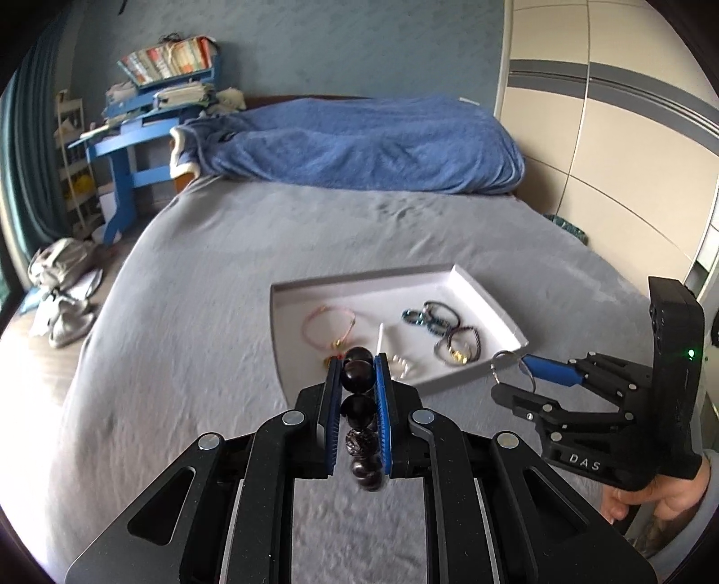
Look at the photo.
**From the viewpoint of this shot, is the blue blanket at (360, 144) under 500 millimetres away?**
No.

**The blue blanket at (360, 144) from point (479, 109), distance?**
Somewhere around 671 millimetres.

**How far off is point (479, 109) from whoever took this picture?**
1001 millimetres or so.

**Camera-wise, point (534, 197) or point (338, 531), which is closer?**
Point (338, 531) is nearer the lens.

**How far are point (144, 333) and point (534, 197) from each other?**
My estimate is 1961 millimetres.

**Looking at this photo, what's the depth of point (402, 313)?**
It's about 373 millimetres away.

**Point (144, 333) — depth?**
Approximately 286 millimetres.

